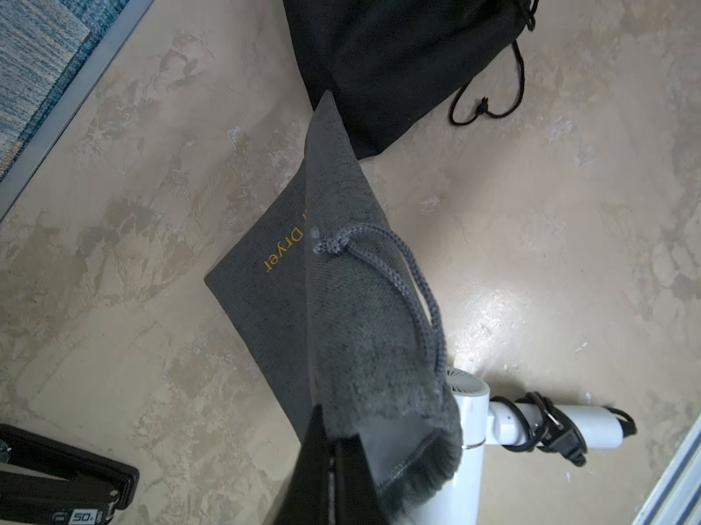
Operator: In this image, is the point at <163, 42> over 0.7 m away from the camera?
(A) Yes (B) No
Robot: B
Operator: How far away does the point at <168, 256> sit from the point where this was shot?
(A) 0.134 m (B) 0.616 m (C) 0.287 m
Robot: C
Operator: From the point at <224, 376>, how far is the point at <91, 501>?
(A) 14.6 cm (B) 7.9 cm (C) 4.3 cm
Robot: A
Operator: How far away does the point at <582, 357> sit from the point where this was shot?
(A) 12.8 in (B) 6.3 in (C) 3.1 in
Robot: A
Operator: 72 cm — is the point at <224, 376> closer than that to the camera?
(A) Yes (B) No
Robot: A
